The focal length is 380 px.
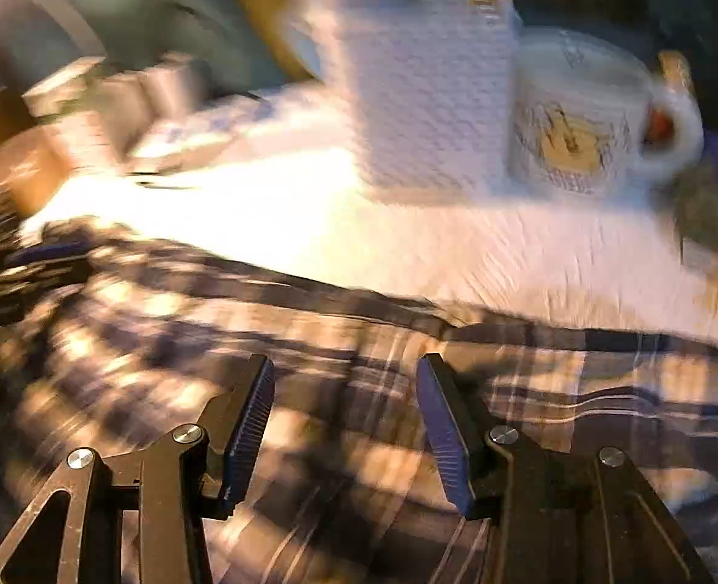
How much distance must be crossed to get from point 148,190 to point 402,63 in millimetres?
237

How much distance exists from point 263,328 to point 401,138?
0.395 ft

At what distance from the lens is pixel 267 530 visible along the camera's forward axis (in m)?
0.11

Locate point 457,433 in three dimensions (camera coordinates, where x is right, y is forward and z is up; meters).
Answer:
(0.023, 0.080, -0.033)

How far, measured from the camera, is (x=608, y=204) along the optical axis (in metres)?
0.20

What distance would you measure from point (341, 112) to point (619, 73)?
0.18 meters

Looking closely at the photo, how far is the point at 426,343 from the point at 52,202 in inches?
15.91

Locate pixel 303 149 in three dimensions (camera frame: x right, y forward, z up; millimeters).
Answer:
(-42, 268, 107)

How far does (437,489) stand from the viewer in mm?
113

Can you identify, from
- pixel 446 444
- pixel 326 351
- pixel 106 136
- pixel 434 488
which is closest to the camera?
pixel 446 444

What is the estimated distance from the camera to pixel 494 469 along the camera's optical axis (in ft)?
0.24

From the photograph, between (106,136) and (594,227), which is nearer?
(594,227)

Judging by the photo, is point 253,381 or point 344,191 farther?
point 344,191

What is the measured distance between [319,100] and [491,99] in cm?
15.6

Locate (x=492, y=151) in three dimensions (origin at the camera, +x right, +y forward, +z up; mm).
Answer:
(74, 187, 75)

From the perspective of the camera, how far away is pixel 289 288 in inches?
6.74

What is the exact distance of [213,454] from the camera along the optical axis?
0.237 ft

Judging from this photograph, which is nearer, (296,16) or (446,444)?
(446,444)

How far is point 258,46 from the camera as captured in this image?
0.24m

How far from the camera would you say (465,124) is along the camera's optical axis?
17.5 centimetres

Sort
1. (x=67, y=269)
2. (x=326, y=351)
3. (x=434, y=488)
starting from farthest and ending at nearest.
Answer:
(x=67, y=269) → (x=326, y=351) → (x=434, y=488)

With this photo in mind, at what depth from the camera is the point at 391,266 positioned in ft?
0.66
